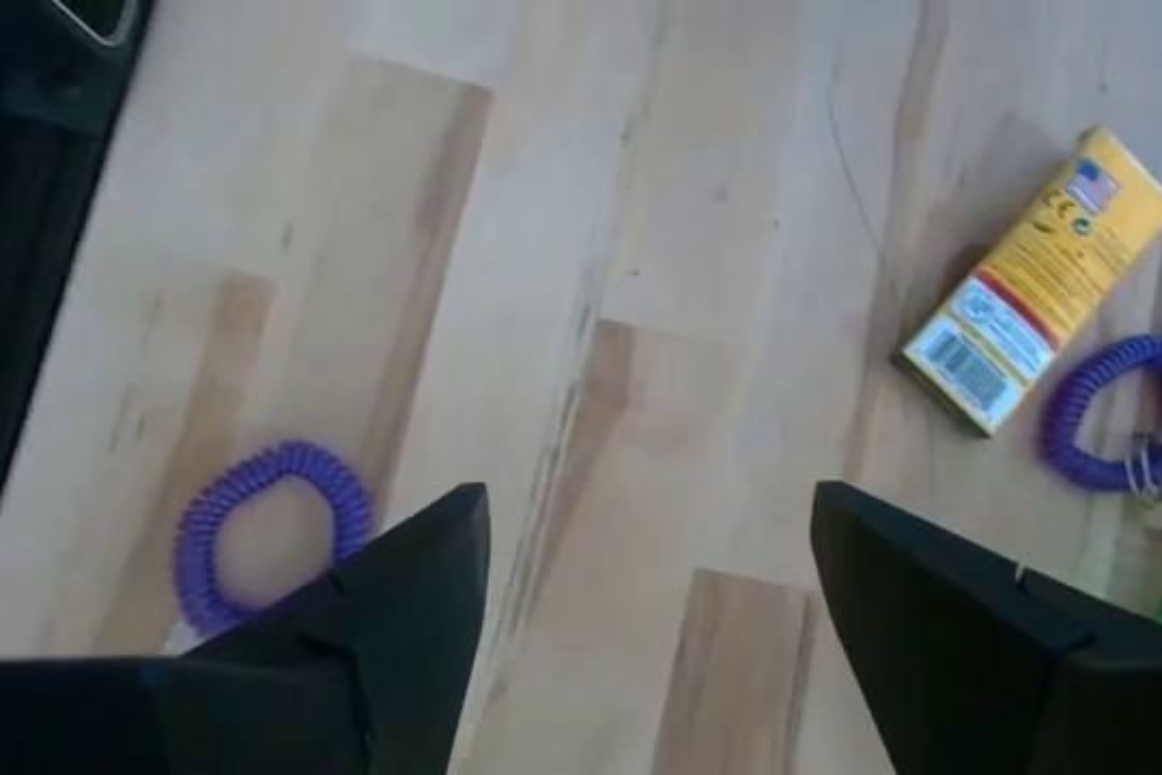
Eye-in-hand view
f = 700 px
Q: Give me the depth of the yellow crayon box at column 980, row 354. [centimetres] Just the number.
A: 20.2
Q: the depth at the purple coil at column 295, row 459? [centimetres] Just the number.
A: 18.2
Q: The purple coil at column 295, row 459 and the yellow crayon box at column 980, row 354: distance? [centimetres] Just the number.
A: 19.3
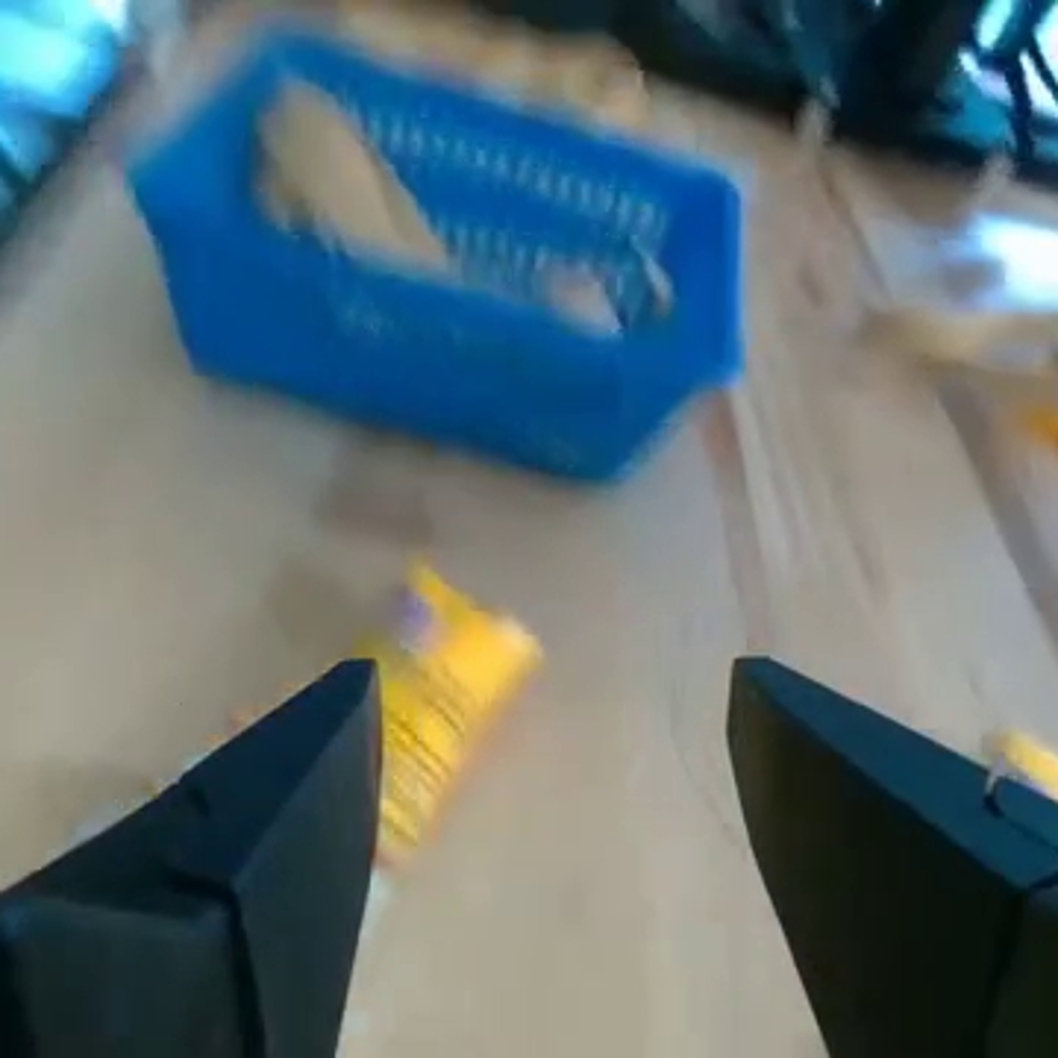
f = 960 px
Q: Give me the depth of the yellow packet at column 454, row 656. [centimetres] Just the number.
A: 19.4
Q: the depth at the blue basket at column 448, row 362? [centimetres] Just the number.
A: 24.0
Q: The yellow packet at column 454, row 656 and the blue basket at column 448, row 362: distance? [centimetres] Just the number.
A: 8.2
